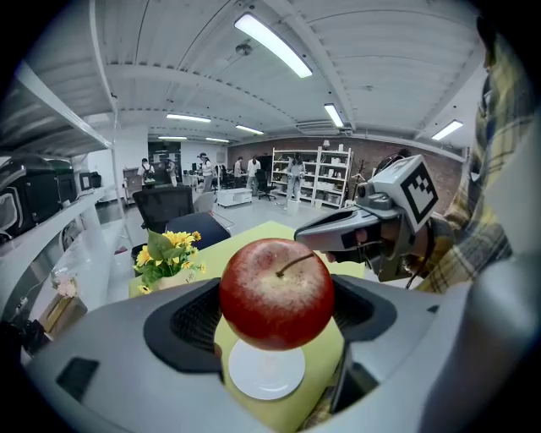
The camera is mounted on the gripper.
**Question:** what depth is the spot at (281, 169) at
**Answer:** 492 cm

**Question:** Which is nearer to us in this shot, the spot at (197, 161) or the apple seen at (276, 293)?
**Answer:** The apple seen at (276, 293)

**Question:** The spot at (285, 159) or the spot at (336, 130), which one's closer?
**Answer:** The spot at (336, 130)

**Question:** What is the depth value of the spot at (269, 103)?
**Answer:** 275 cm

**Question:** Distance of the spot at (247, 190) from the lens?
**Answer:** 377 cm

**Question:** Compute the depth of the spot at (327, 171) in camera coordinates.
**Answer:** 406 cm

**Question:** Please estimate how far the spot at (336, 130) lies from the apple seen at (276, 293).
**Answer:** 473 cm

